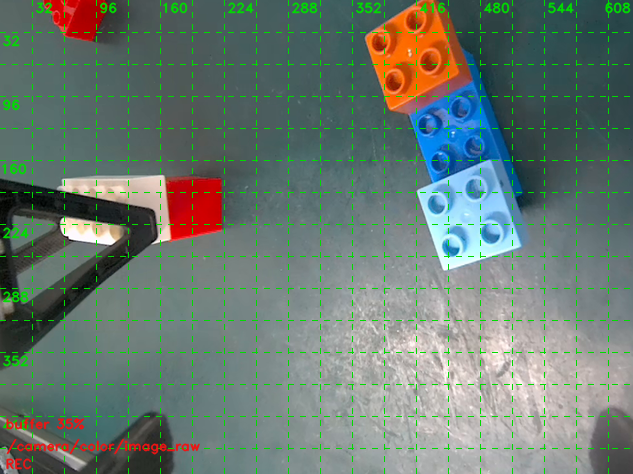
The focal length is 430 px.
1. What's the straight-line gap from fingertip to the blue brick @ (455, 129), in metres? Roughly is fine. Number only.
0.12
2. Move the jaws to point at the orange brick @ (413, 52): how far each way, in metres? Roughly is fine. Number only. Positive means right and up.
0.02, 0.06
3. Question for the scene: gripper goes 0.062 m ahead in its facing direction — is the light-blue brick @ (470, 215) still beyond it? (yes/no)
Yes
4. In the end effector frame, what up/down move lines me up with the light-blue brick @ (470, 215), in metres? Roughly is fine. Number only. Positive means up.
0.01
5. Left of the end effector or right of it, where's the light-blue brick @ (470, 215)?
right
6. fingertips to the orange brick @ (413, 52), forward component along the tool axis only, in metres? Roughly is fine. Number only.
0.11
